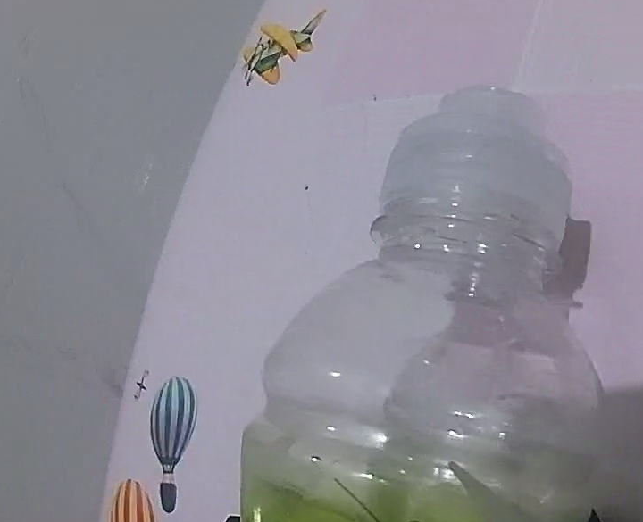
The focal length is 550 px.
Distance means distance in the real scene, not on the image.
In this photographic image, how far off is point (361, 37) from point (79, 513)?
0.34 meters

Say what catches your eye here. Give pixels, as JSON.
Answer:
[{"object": "empty clear plastic bottle", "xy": [404, 512]}]

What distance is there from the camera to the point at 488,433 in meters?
0.08

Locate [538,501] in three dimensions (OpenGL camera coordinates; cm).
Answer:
(3.7, -4.0, -8.2)

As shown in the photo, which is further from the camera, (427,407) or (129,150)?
(129,150)

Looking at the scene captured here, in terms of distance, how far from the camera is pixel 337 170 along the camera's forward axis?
0.24m

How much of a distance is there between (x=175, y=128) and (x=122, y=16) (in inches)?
3.46

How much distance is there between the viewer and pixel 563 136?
0.16 m

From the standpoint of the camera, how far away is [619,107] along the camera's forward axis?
144mm

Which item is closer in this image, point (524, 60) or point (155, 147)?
point (524, 60)

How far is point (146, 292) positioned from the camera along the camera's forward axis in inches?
13.69

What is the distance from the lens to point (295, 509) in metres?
0.09

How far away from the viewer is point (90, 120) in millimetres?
316

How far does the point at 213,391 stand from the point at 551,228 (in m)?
0.19

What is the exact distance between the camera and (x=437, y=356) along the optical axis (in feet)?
0.30

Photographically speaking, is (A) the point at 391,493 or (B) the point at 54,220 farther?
(B) the point at 54,220

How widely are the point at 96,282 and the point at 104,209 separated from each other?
0.149ft

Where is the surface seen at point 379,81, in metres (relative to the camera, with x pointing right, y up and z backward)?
(0.023, 0.081, -0.236)
